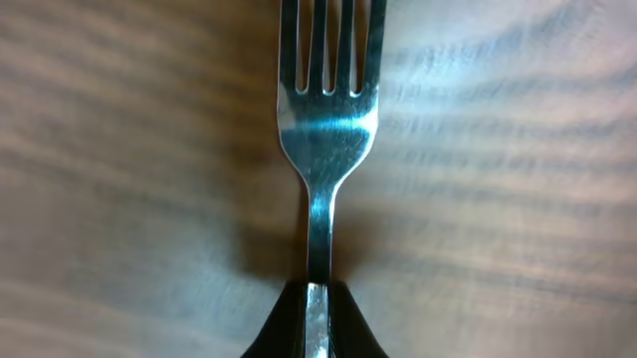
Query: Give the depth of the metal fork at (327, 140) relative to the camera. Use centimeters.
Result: 8.4 centimeters
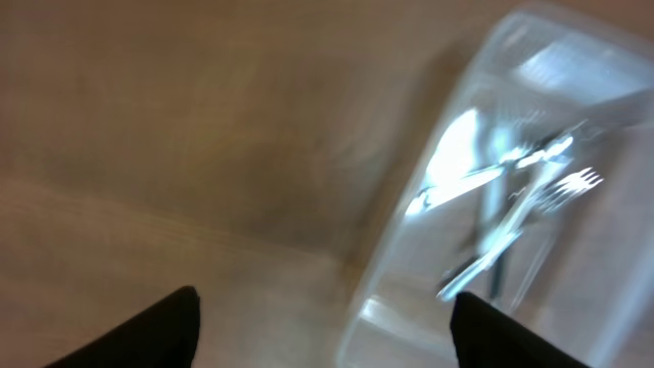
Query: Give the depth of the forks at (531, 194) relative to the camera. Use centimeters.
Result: 34.8 centimeters
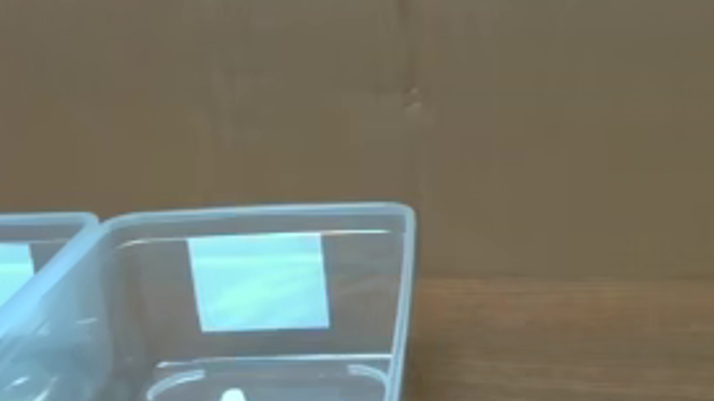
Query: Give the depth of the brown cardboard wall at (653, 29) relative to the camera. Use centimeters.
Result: 54.9 centimeters
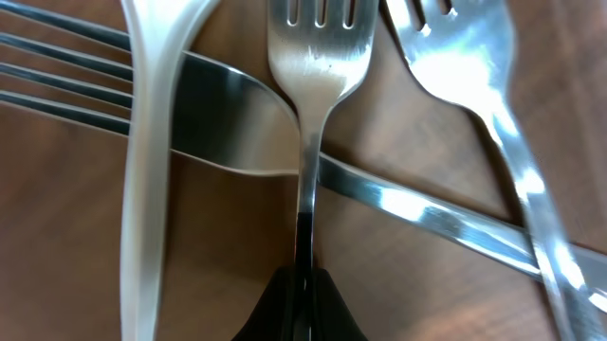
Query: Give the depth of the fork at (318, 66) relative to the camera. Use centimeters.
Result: 7.4 centimeters
